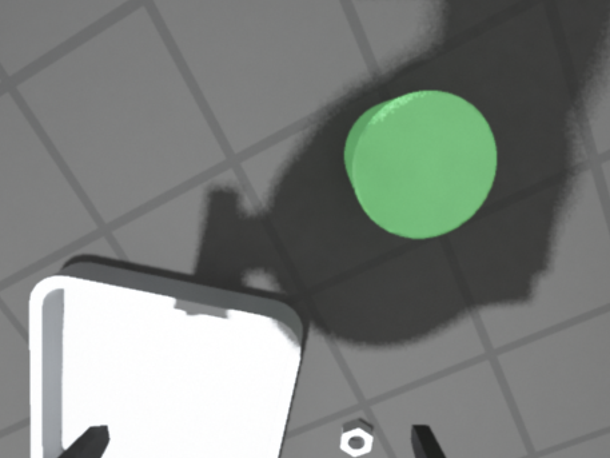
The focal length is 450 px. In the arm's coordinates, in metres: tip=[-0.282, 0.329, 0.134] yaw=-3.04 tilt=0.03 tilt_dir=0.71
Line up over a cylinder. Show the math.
Cylinder: pixel (421, 163)
Going straight down, the gripper lands at: (280, 334)
Offset right in the picture ≈ 0.042 m
Offset up in the picture ≈ 0.071 m
Picture right, in the arm's axes = (cos(yaw), sin(yaw)) = (cos(-3.04), sin(-3.04)) = (-0.995, -0.101)
Picture up, in the arm's axes = (-sin(yaw), cos(yaw)) = (0.101, -0.995)
Move = offset right × picture right + offset up × picture up = 0.042 × (-0.995, -0.101) + 0.071 × (0.101, -0.995) = (-0.035, -0.075) m
Goal = tip + move = (-0.282, 0.329) + (-0.035, -0.075) = (-0.317, 0.254) m
Distance to move = √((-0.035)² + (-0.075)²) = 0.083 m
Lined up before moving (within 0.02 m)? 0.083 ≥ 0.02, so no
